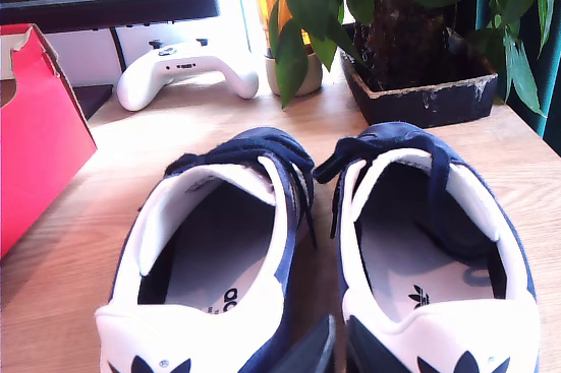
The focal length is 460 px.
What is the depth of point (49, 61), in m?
0.37
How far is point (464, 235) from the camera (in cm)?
22.1
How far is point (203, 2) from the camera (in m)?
0.39
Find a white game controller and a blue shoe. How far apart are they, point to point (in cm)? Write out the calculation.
White game controller: at (161, 66), depth: about 52.5 cm
Blue shoe: at (193, 323), depth: about 16.3 cm
Offset across the image: about 26.1 cm
Depth offset = 52.5 - 16.3 = 36.2 cm
Straight-line distance = sqrt(offset across the image^2 + depth offset^2) = sqrt(26.1^2 + 36.2^2) = 44.6 cm
